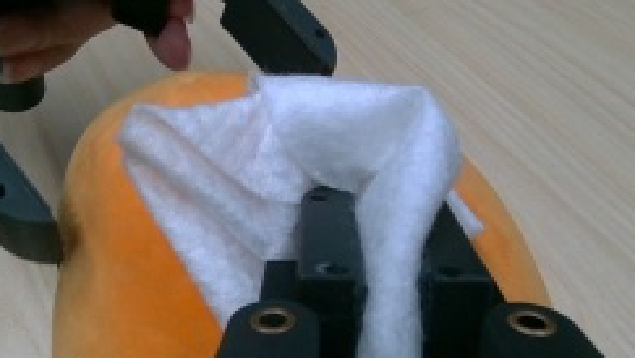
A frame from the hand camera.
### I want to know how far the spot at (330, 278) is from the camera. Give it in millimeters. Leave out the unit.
74

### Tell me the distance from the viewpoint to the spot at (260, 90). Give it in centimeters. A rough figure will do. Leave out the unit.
13

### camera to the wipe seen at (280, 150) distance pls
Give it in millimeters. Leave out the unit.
117

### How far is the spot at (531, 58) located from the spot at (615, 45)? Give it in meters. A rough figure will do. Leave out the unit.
0.05

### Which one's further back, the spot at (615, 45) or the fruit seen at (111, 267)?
spot at (615, 45)

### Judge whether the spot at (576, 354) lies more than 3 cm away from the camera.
yes

